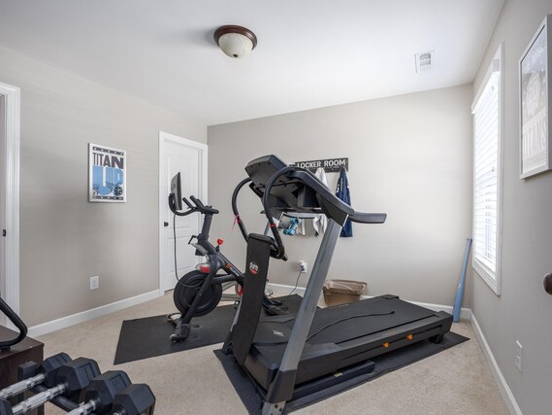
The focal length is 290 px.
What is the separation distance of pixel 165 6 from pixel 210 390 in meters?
2.46

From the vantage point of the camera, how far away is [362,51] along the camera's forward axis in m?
2.39

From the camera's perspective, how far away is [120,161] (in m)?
3.31

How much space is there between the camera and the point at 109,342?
2490mm

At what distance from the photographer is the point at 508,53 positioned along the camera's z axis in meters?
1.70

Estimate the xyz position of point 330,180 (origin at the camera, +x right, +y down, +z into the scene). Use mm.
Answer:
(688, -342, 3622)

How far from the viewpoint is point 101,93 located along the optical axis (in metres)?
3.14

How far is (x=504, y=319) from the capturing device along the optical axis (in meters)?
1.71

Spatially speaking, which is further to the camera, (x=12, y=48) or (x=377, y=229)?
(x=377, y=229)

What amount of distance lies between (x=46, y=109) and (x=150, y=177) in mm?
1200

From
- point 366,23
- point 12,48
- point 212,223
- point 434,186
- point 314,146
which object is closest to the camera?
point 366,23

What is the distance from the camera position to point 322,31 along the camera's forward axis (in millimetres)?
2122

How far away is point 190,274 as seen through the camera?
8.73 feet

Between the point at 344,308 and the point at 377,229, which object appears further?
the point at 377,229

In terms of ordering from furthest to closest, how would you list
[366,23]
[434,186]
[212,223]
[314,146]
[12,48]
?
[212,223] → [314,146] → [434,186] → [12,48] → [366,23]

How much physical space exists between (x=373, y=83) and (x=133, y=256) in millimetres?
3289

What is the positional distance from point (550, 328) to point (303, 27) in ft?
7.26

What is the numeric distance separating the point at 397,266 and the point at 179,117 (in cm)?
342

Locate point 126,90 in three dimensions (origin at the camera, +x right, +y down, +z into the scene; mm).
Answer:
(-1633, -1278, 3259)

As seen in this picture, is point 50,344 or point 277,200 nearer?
point 277,200

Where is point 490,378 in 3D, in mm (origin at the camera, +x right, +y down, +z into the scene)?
(1427, 1135, 1870)

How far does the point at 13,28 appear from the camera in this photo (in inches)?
86.1

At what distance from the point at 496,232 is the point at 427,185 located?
1.23 metres
